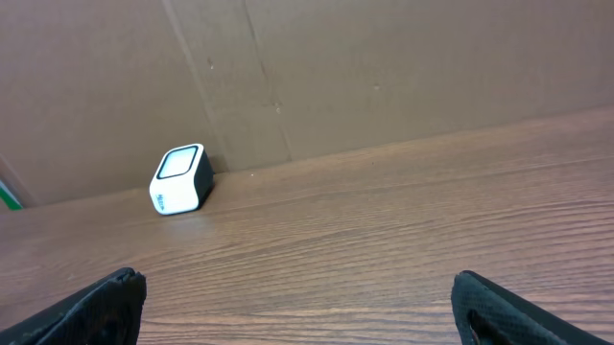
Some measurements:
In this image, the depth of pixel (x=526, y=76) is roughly 0.518 m.
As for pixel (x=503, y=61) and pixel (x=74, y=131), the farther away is pixel (x=74, y=131).
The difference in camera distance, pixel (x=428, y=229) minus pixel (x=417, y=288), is 0.070 m.
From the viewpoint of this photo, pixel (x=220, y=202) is 0.571 m away.
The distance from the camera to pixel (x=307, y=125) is 0.621 m.
